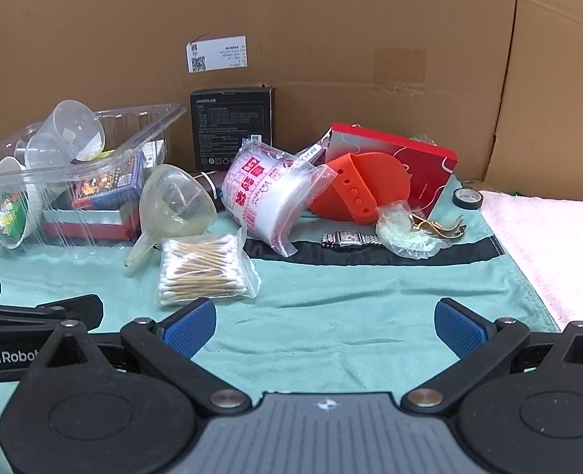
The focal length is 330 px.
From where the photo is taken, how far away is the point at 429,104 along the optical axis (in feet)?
1.332

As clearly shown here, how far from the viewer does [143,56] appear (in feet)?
1.270

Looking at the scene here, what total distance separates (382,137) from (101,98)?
0.417 meters

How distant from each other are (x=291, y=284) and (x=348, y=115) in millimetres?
249

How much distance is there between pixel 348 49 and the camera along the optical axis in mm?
372

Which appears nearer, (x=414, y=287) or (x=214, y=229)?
(x=414, y=287)

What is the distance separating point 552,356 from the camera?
0.192 ft

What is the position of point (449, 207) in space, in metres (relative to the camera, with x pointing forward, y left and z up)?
(0.403, -0.206, 0.038)

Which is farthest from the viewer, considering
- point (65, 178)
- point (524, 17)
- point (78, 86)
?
point (78, 86)

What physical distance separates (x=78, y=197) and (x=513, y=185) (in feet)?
2.068

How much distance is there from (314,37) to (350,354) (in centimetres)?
36.2

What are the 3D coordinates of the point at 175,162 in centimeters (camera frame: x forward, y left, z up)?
(48.1, 17.9, 11.1)

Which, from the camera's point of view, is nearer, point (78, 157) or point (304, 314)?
point (304, 314)

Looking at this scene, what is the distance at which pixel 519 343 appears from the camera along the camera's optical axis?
2.74 inches

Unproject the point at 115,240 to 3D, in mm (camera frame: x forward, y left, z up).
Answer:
(354, 206, -6)

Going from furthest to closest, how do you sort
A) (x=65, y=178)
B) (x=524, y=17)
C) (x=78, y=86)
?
(x=78, y=86)
(x=524, y=17)
(x=65, y=178)

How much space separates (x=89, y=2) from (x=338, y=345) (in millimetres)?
548

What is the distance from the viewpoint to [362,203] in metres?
0.352

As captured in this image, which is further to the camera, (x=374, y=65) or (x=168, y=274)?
(x=374, y=65)

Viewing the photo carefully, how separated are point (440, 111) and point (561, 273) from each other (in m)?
0.271

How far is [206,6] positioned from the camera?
1.132ft

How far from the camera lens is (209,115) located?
15.33 inches

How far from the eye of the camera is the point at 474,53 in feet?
1.159
